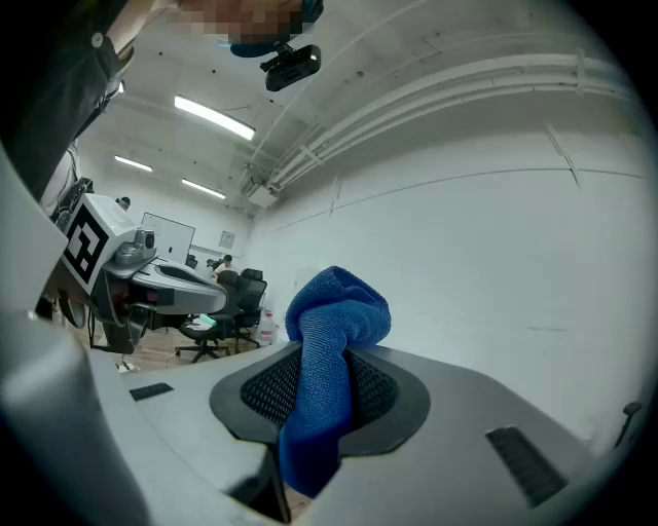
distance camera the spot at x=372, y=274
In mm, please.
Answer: 1349 mm
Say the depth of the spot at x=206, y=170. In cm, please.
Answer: 310.5 cm
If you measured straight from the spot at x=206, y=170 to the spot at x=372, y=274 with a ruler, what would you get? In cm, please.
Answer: 474.0 cm
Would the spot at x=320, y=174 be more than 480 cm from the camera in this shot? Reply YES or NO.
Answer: NO
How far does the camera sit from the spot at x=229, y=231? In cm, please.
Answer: 469.1 cm
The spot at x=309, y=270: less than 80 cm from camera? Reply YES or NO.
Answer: NO
